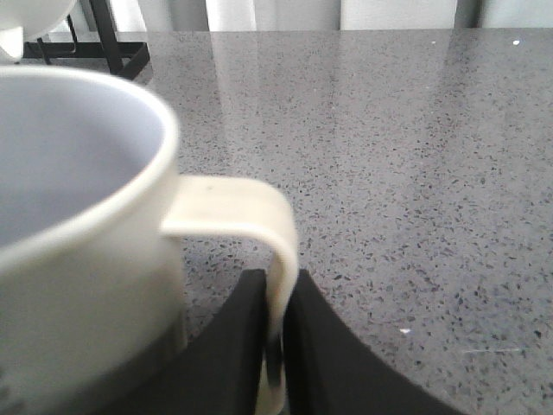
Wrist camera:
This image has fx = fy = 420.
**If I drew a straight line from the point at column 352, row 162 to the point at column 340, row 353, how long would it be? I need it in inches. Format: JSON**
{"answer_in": 7.0}

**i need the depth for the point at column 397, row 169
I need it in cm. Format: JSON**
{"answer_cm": 23.6}

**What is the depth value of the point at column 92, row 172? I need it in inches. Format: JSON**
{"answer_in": 4.4}

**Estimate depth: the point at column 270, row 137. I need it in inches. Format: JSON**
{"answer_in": 10.6}

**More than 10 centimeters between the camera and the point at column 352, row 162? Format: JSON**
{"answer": true}

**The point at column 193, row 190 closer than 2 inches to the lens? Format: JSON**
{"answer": false}

